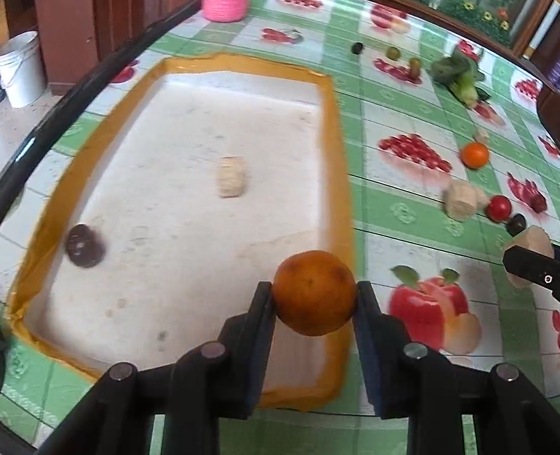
Operator: Quick one: depth of point (x=302, y=433)?
Robot: Around 15.4 cm.
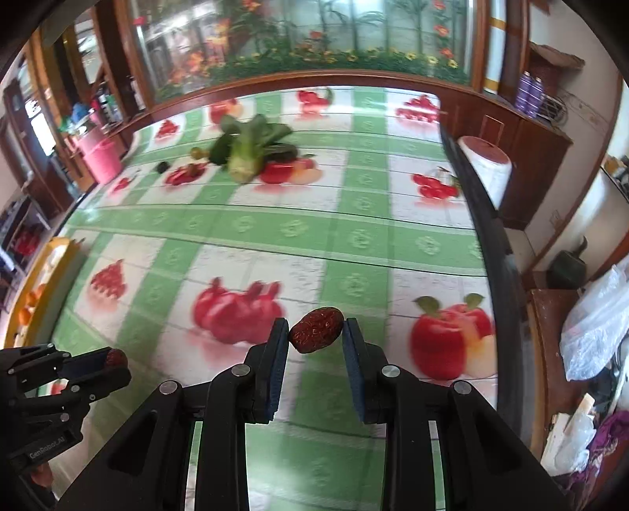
Operator: Quick one: depth of point (x=519, y=239)?
Robot: Around 106.9 cm.
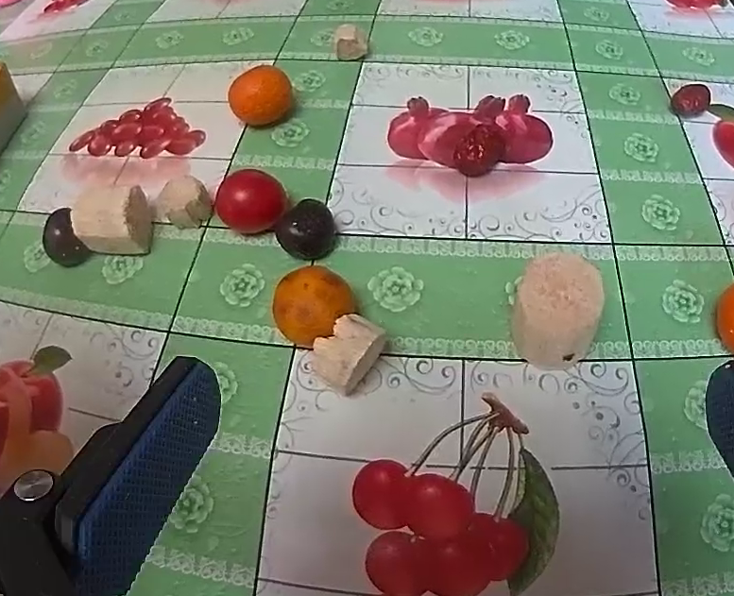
Operator: Quick one: depth of point (x=531, y=430)?
Robot: Around 20.4 cm.
